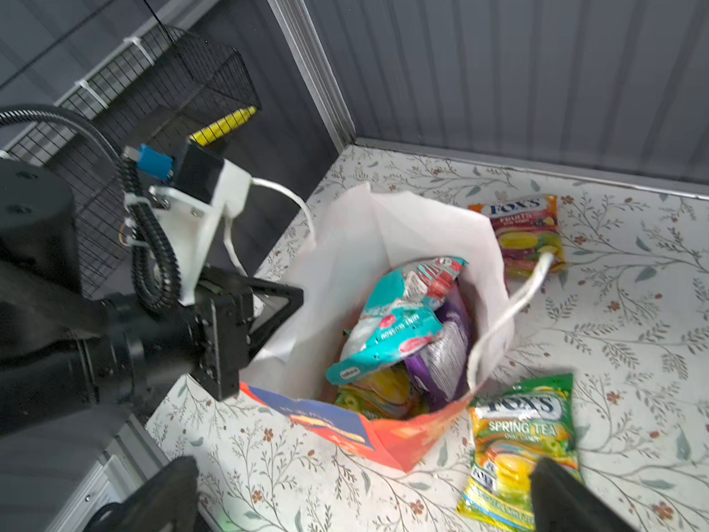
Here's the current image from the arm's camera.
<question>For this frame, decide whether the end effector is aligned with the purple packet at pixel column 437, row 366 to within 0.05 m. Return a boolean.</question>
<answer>false</answer>
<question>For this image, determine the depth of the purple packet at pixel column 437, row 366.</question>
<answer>0.306 m</answer>
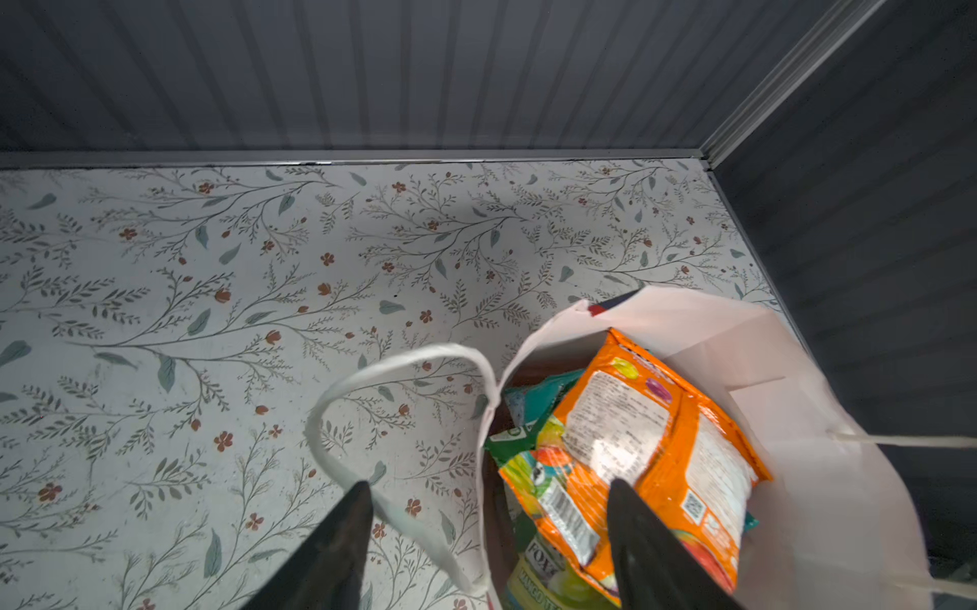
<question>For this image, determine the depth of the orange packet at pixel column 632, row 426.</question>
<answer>0.196 m</answer>
